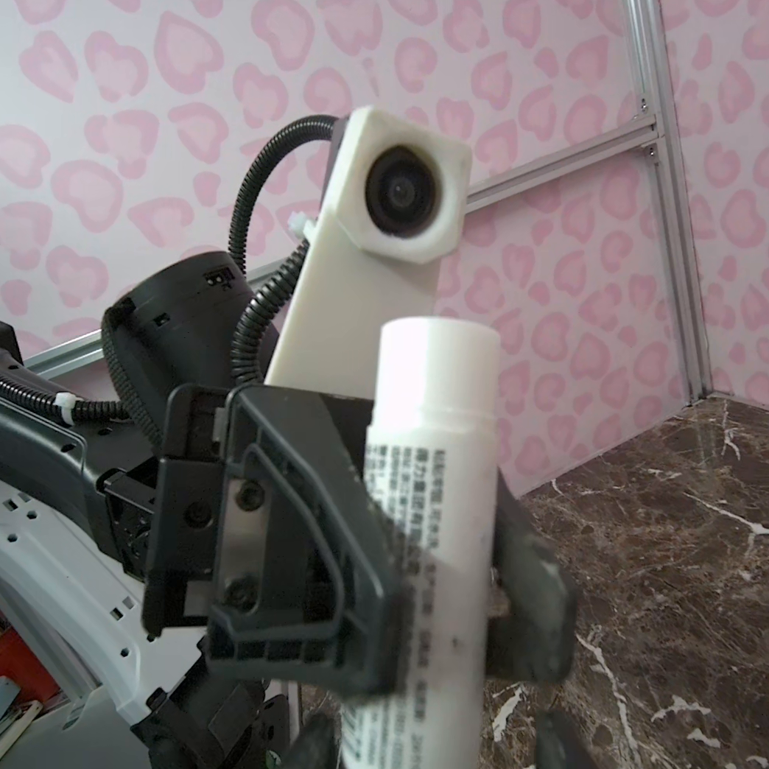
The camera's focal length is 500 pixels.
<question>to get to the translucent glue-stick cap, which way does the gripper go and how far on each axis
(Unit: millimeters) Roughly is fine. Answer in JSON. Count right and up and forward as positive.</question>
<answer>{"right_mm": 2, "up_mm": 57, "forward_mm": 20}</answer>
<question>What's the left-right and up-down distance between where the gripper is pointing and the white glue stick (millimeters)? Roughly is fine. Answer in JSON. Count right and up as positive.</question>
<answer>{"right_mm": 1, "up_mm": 42}</answer>
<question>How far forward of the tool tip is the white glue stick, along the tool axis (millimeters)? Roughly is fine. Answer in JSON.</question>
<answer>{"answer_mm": 9}</answer>
